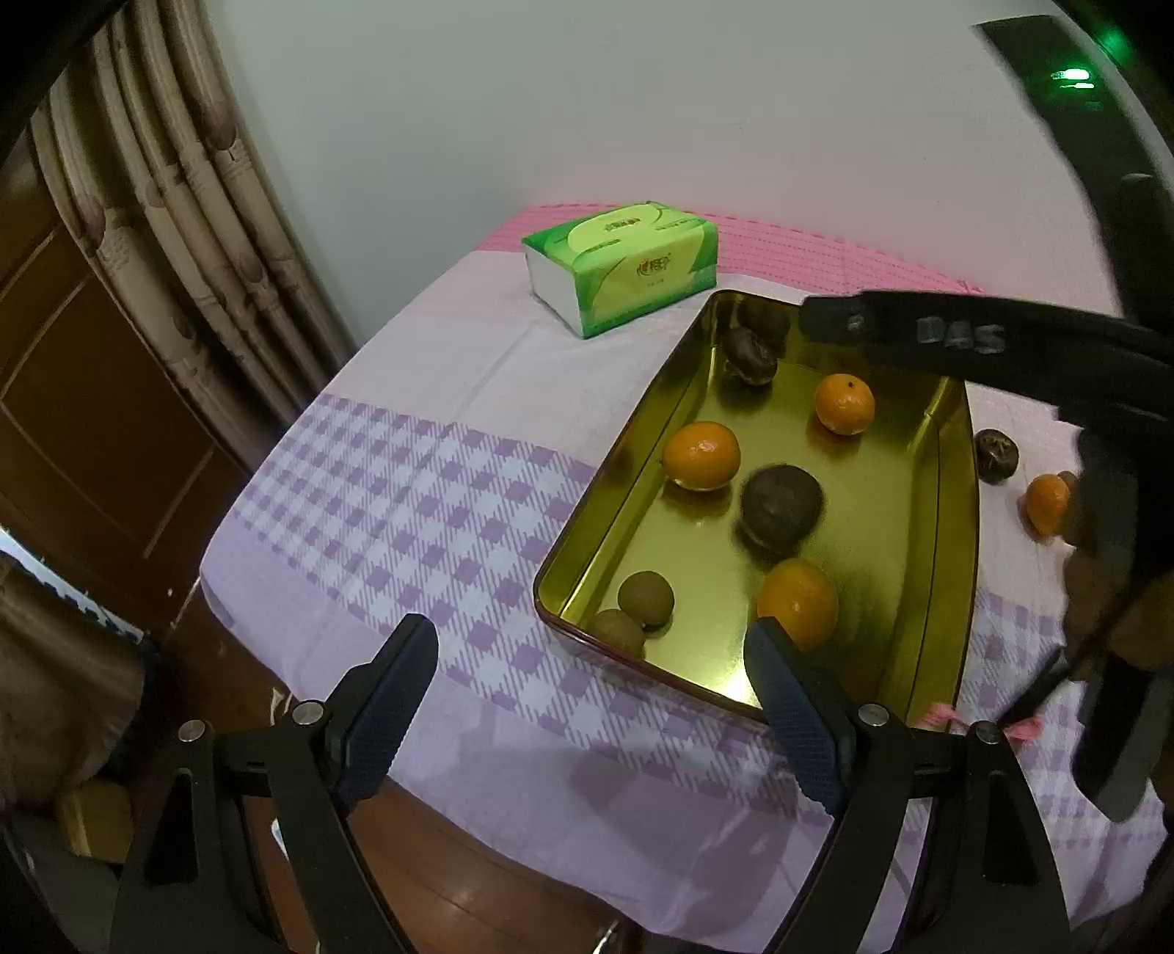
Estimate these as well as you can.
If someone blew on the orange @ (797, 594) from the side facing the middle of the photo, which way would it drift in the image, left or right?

right

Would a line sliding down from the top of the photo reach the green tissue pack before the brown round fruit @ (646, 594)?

yes

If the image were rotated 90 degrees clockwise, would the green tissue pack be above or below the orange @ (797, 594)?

above

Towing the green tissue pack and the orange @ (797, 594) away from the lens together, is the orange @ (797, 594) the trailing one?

yes

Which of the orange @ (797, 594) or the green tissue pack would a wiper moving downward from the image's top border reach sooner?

the green tissue pack

